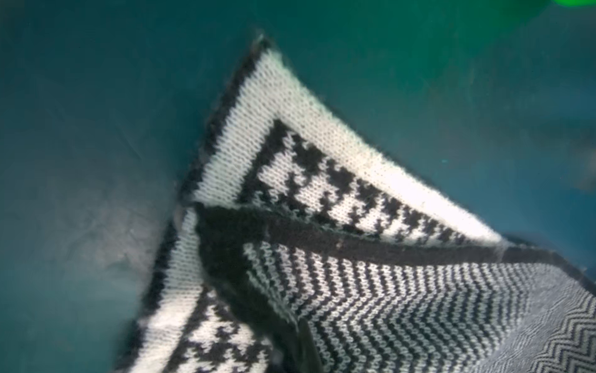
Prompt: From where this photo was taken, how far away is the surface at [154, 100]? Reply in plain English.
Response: 0.074 metres.

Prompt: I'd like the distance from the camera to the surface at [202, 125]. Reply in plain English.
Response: It's 0.081 metres away.

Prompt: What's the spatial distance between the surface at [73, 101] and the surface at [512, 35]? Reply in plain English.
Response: Roughly 0.204 metres in a straight line.

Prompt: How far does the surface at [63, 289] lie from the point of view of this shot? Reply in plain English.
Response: 0.080 metres.

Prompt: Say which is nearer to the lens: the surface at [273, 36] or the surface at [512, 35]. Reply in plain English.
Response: The surface at [273, 36] is in front.

